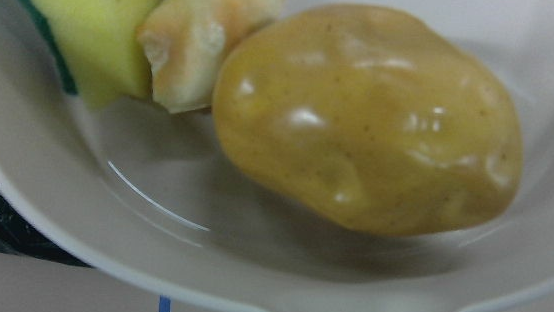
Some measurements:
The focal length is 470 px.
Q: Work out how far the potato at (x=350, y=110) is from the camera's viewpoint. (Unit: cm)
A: 13.8 centimetres
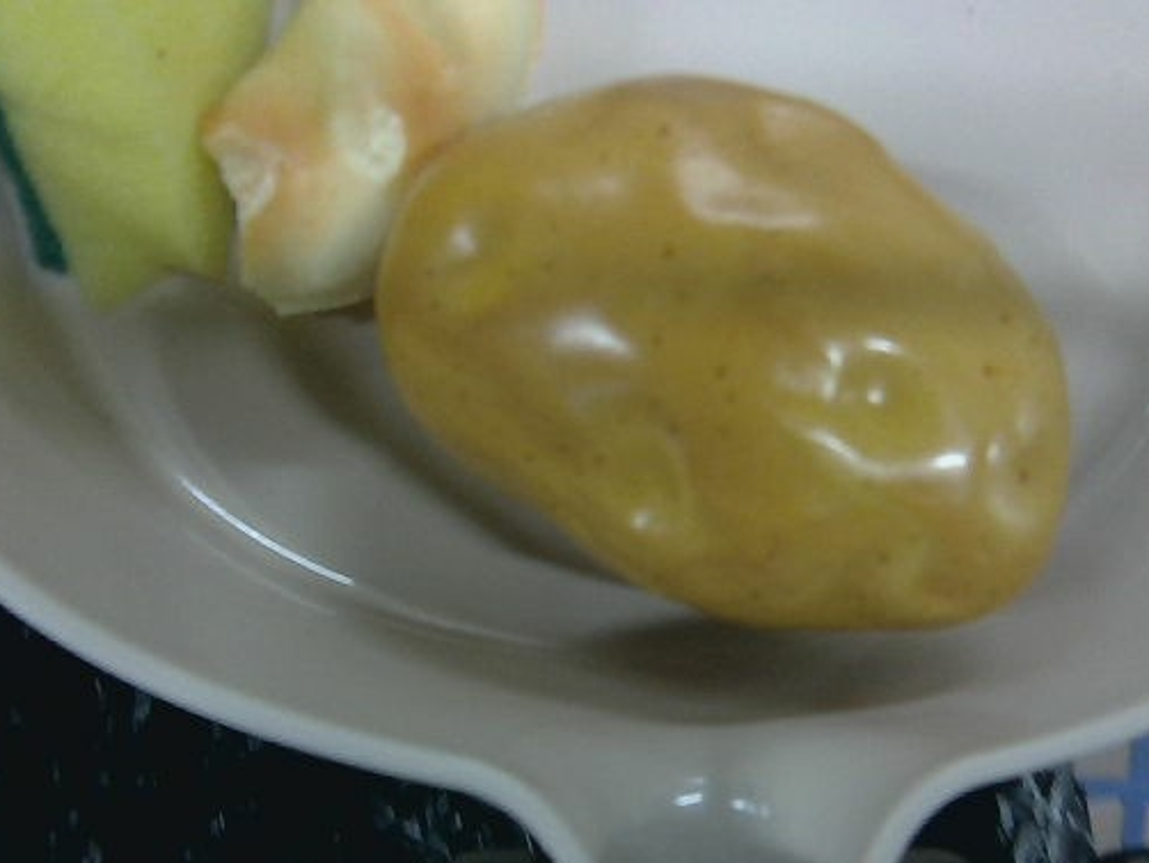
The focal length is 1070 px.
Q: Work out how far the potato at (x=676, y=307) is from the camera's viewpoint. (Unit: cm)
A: 13.1 centimetres
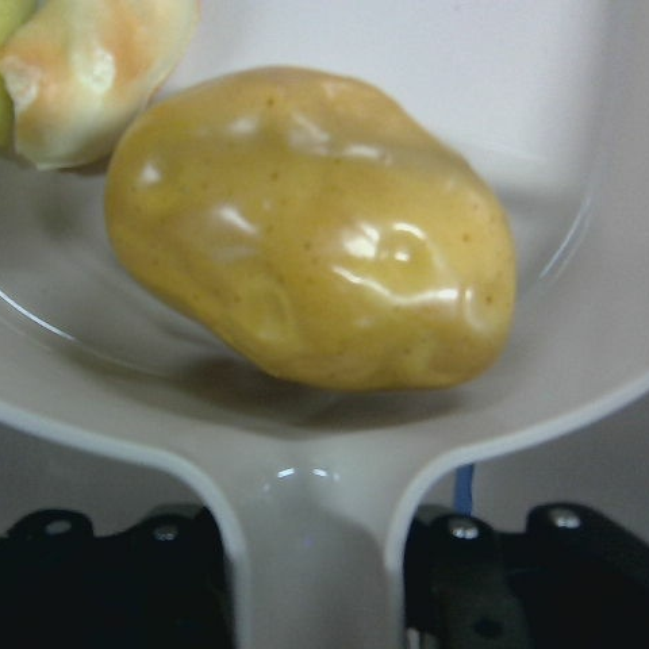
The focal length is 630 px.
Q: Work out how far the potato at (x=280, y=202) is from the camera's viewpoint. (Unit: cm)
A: 13.6 centimetres
